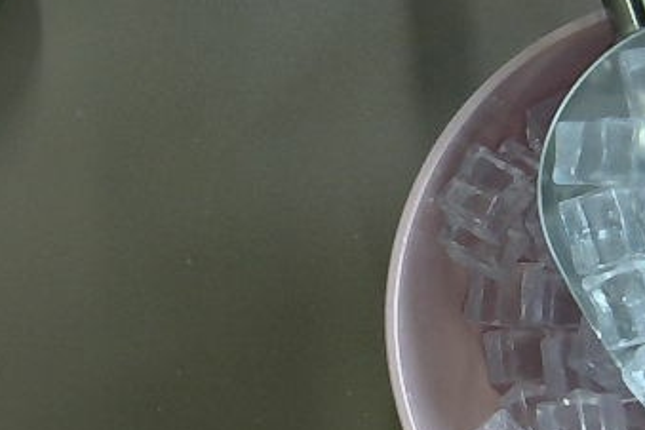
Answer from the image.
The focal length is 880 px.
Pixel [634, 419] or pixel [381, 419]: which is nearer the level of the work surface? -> pixel [381, 419]
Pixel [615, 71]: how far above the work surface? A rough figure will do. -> around 0.10 metres
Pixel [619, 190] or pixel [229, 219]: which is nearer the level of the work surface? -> pixel [229, 219]
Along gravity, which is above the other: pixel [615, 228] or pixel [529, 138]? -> pixel [615, 228]
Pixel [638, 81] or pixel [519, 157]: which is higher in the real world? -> pixel [638, 81]
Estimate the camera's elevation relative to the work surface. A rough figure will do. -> around 0.35 metres
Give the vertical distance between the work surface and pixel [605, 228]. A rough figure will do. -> around 0.09 metres
